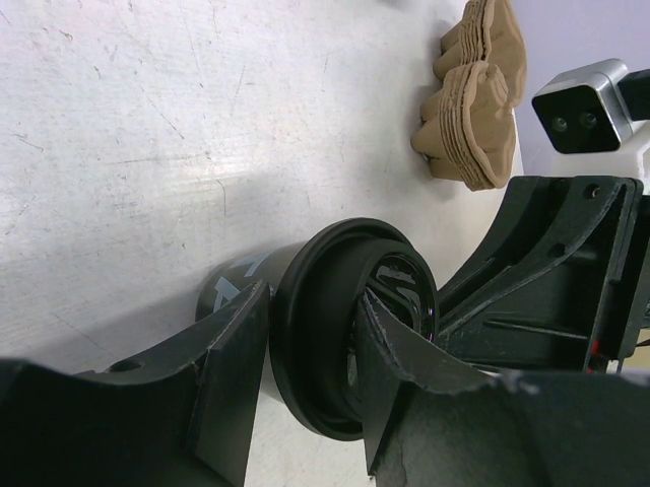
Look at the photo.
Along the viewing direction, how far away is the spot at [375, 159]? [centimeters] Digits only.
33.8
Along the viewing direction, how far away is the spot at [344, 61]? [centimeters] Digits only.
31.6
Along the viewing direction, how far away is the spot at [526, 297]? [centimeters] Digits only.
19.0
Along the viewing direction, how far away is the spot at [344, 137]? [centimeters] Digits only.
31.0
